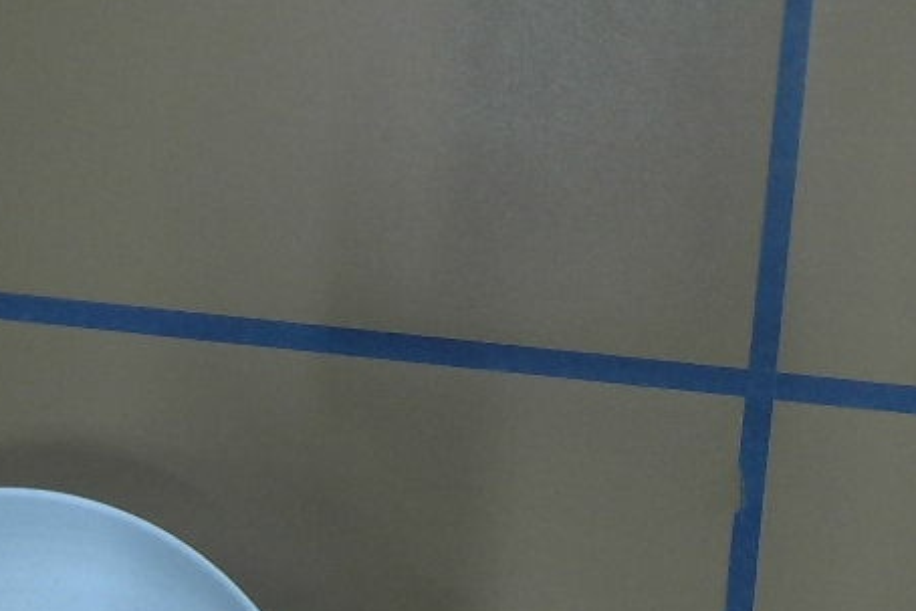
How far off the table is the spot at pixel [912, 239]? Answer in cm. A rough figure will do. 0 cm
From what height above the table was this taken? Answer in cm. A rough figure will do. 33 cm
